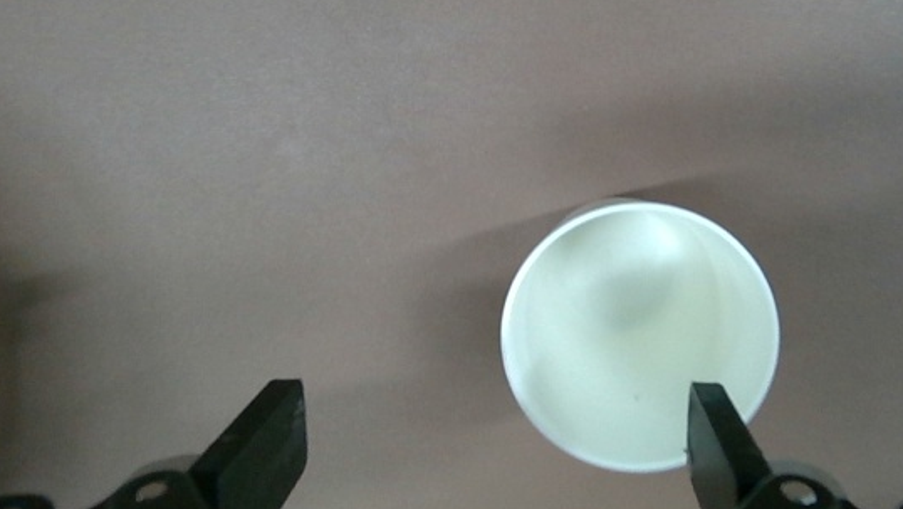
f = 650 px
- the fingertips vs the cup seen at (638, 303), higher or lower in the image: lower
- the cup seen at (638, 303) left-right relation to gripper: right
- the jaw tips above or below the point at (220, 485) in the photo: above
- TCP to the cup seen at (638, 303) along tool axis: 0.095 metres
